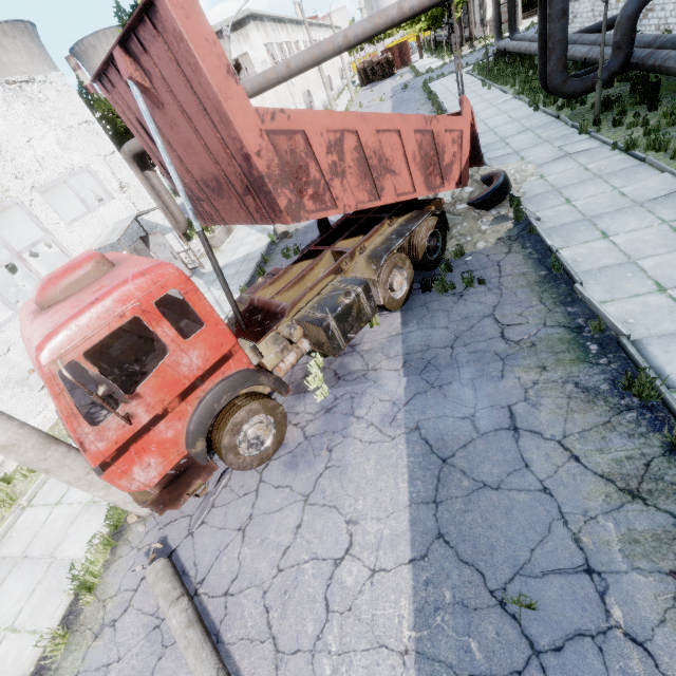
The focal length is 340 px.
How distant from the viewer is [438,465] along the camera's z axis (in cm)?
487

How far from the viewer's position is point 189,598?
15.0 feet

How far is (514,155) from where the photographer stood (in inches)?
474

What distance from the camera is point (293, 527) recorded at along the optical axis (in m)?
4.98

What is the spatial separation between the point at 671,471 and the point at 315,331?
16.7 ft

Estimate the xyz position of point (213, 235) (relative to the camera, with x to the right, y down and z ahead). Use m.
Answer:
(-6.19, -5.14, 16.86)

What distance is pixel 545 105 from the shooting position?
14.6 m

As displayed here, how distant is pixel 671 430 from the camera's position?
4145 mm

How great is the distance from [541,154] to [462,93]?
375 centimetres

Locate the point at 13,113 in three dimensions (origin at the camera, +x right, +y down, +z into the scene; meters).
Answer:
(-10.15, -7.01, 10.56)

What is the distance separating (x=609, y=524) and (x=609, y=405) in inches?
64.2

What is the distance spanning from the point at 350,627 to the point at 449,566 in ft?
4.37

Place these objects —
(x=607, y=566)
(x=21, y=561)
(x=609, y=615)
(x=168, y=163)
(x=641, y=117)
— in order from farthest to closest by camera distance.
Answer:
1. (x=641, y=117)
2. (x=21, y=561)
3. (x=168, y=163)
4. (x=607, y=566)
5. (x=609, y=615)

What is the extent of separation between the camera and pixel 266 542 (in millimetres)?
4957

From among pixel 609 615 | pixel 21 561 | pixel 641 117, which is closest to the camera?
pixel 609 615

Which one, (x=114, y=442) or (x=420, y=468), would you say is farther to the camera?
(x=420, y=468)

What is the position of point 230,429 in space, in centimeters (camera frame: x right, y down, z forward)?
(-167, 142, 526)

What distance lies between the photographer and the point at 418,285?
8180mm

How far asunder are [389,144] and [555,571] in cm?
664

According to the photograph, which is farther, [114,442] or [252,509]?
[252,509]

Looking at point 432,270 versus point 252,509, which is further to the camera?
point 432,270

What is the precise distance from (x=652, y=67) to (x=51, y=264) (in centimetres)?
2685

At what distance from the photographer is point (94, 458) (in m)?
3.95
